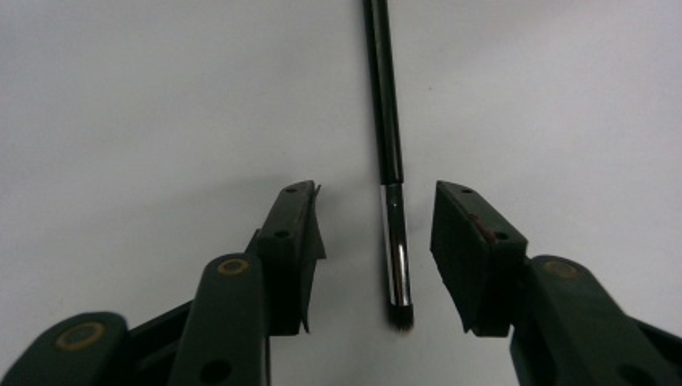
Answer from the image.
**Question:** How far is the brush at (390, 151) from where the picture was taken?
**Answer:** 11.2 centimeters.

**Question:** Estimate depth: the spot at (356, 200).
**Answer:** 11.6 centimeters.

**Question:** Taking depth into account, what's the distance between the brush at (390, 151) and the spot at (566, 197)?
**Answer:** 7.0 centimeters.

**Question:** depth of the spot at (566, 197)
**Answer:** 12.7 centimeters.

**Question:** Of the spot at (602, 190) and the spot at (66, 166), which has the smaller depth?
**Answer:** The spot at (66, 166).

**Question:** The spot at (600, 147) closer than 20 centimeters to the lens? Return a boolean.
**Answer:** True

**Question:** how far is it the spot at (66, 166) to the spot at (600, 147)
**Answer:** 17.7 centimeters.

